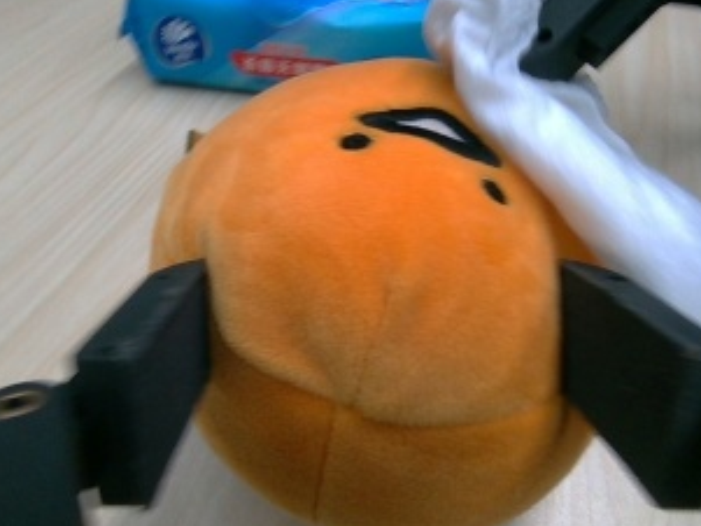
Is the surface at column 508, row 24 more in the foreground than the surface at column 57, row 36? Answer yes or no. Yes.
From the camera, how far is the surface at column 61, row 499? In inches, please. 1.9 in.
Please report the distance between the lens and the surface at column 592, row 164. In inches, please. 3.9 in.
Work out how much farther the surface at column 597, row 22 lies from the camera than the surface at column 487, row 389 does. In inches, please. 1.1 in.
Now find how far the surface at column 508, row 24 is from the surface at column 61, row 499. In inches, please. 4.2 in.
How far from the camera would you say the surface at column 303, row 492 is? In inches, please. 3.3 in.
